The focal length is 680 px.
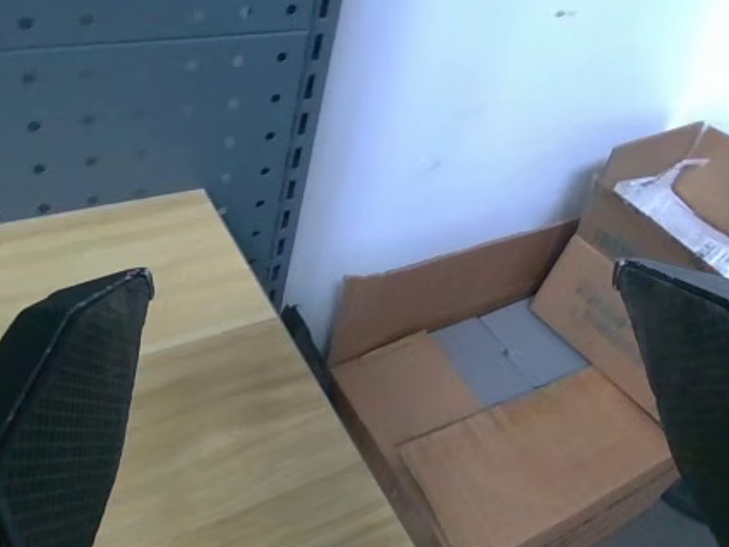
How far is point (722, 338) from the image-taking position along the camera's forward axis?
8.1cm

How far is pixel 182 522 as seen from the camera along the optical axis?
251 millimetres

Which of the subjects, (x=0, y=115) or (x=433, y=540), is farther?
(x=433, y=540)

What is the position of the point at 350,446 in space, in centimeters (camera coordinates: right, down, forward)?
(-0.6, 7.3, 29.3)

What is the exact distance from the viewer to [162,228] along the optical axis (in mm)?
358

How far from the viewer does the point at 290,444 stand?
0.286 metres

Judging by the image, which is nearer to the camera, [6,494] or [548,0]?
[6,494]

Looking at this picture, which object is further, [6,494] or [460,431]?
[460,431]

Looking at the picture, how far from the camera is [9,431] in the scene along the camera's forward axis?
6.3cm

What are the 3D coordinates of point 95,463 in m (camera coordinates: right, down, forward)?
(-0.033, 0.023, 0.081)

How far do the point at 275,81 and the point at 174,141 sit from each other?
0.217 ft

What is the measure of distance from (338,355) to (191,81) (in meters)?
0.598

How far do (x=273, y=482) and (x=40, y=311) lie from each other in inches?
8.18

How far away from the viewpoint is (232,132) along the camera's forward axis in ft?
1.237

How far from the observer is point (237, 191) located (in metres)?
0.412

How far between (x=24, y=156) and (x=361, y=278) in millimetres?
520

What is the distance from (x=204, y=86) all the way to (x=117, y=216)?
85 millimetres

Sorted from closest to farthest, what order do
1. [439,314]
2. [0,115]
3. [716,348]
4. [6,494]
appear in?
[6,494]
[716,348]
[0,115]
[439,314]

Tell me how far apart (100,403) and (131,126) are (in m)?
0.281

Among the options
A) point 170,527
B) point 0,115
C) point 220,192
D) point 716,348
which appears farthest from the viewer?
point 220,192

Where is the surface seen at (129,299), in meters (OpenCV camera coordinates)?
(-0.034, 0.004, 0.095)

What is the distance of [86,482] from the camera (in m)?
0.079

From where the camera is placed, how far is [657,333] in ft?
0.319
